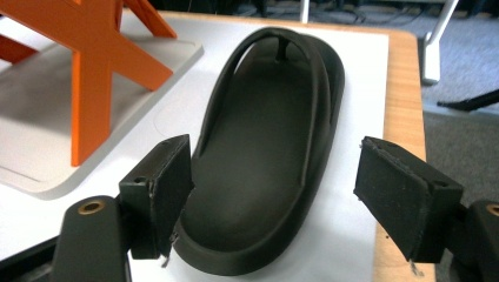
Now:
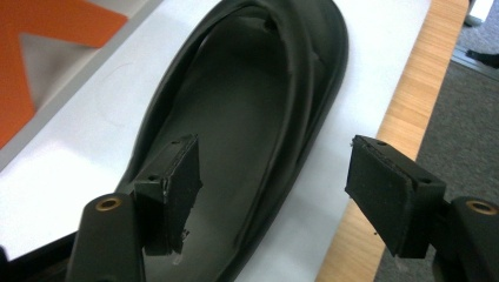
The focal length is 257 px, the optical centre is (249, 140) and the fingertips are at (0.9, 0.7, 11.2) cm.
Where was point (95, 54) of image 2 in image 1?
[152, 95]
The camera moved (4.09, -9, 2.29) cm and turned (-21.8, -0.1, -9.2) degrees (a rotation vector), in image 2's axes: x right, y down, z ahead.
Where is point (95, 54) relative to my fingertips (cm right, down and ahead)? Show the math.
Match in image 1: (152, 95)
Lens distortion: small
With the camera's turn undone = (152, 95) rotated by (21.8, 0.1, 9.2) degrees = (155, -37)
Shift in y = -37 - 54 = -91 px
Pixels from centre = -37 - 140 = -177 px
Depth = (focal length * move down - pixels from centre * move ahead) / shift = (257 * (-9) - (-177) * 2.29) / (-91) = (-2313 - (-405.33)) / (-91) = -1907.67 / (-91) = 21.0 cm
Right of the camera = (x - centre x) * depth / focal length = (95 - 249) * 21.0 / 257 = -12.6 cm
Down from the camera = (y - centre y) * depth / focal length = (54 - 140) * 21.0 / 257 = -7.0 cm
From the fingertips = (right, down, depth) - fingertips = (-12.6, -7.0, 21.0) - (0.9, 0.7, 11.2) = (-13.5, -7.7, 9.8) cm
Between the fingers? no
